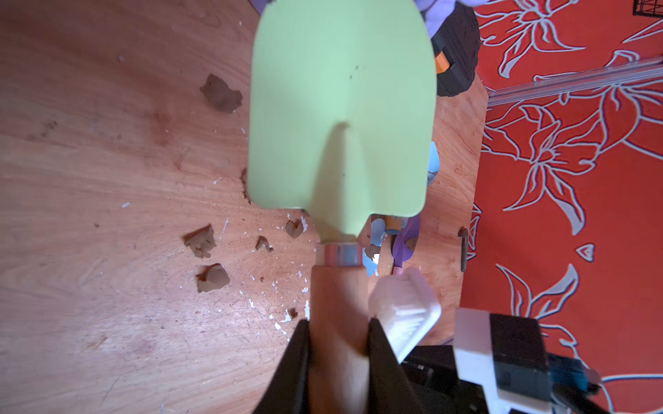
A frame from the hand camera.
Relative to the trowel at x=340, y=108, the surface at x=598, y=345 is further back by 47.1 cm.
As for the surface at x=76, y=283 and the surface at x=532, y=377, the farther away is the surface at x=76, y=283.
The distance between the lens and the surface at x=284, y=14 is 7.8 cm.
Between the surface at x=344, y=263 and the surface at x=75, y=88, the greater distance from the camera belongs to the surface at x=75, y=88.
The surface at x=321, y=263 sits 8.2 cm from the camera.
The distance from the trowel at x=340, y=108 to the surface at x=284, y=14 is 3.4 cm.
